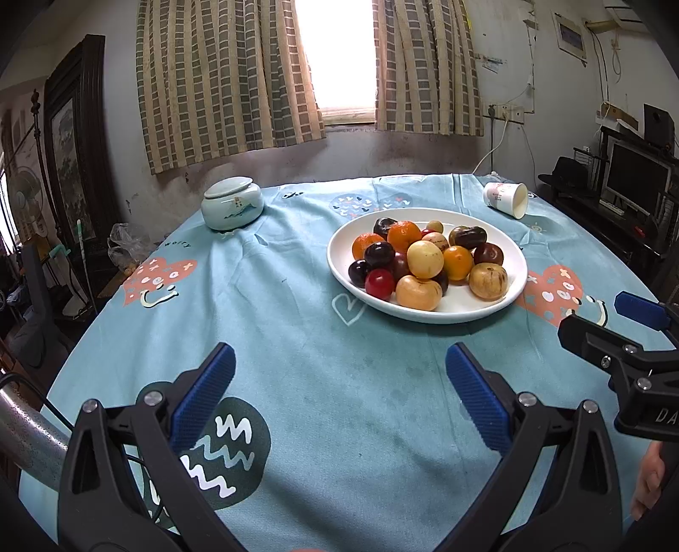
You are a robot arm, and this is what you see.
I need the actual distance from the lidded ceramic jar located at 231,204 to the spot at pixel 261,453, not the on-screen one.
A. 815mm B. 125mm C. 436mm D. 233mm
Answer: C
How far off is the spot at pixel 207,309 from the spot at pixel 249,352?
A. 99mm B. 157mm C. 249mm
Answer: A
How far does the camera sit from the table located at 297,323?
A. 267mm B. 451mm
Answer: A
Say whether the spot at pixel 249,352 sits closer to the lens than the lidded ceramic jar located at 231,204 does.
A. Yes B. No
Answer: A
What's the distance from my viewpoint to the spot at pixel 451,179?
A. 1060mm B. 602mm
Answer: B
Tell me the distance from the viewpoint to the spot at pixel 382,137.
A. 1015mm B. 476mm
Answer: A
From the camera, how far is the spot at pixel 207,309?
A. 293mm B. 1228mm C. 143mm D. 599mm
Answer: A
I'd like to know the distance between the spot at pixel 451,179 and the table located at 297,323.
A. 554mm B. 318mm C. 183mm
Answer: A
